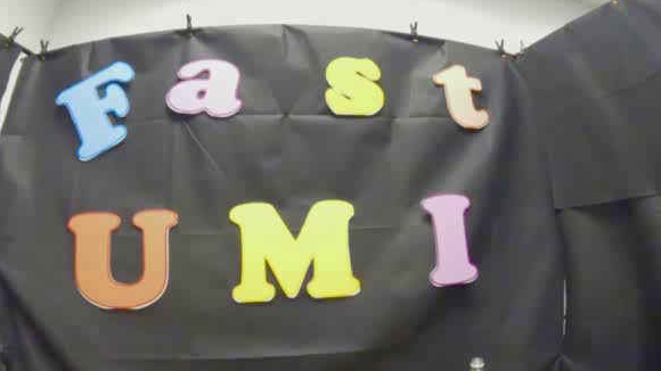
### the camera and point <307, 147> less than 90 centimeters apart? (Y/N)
N

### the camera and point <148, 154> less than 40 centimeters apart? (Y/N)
N

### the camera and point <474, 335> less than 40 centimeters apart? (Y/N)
N

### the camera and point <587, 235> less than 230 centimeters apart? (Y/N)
Y

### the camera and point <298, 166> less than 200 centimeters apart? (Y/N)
Y

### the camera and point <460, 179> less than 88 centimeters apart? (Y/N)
N

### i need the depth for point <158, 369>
About 77.0 centimeters

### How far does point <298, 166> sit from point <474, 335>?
About 78.3 centimeters

